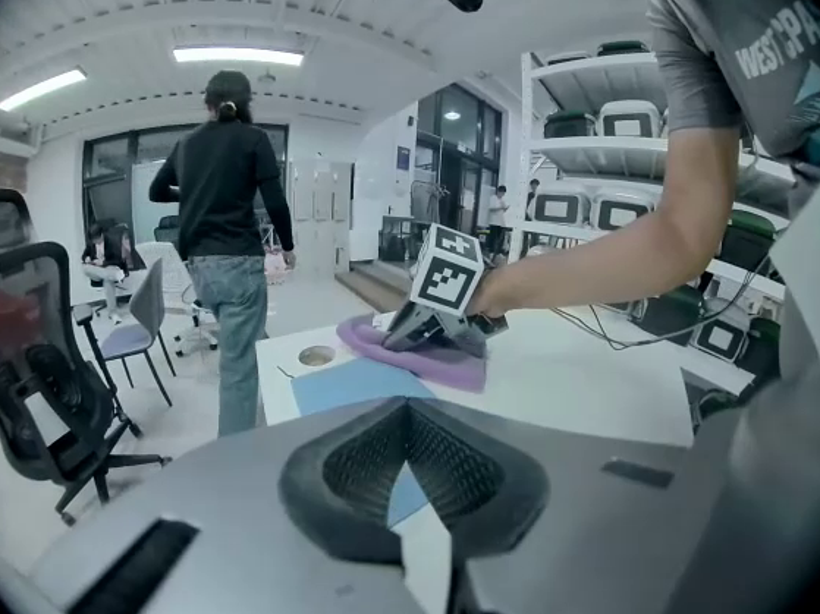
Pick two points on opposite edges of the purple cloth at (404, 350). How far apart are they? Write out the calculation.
Actual size ≈ 23.7 cm
Edge pixels: (340, 326), (484, 380)
Size in the image = √((484 - 340)² + (380 - 326)²) = 154 px
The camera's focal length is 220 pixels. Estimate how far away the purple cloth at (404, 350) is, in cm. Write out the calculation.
Depth = focal length · actual size / size in the image = 220 · 23.7 / 154 = 33.9 cm
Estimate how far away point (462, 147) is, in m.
5.225
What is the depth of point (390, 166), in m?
3.939
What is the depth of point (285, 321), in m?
2.036
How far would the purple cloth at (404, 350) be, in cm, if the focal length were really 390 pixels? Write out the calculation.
Depth = focal length · actual size / size in the image = 390 · 23.7 / 154 = 60.0 cm
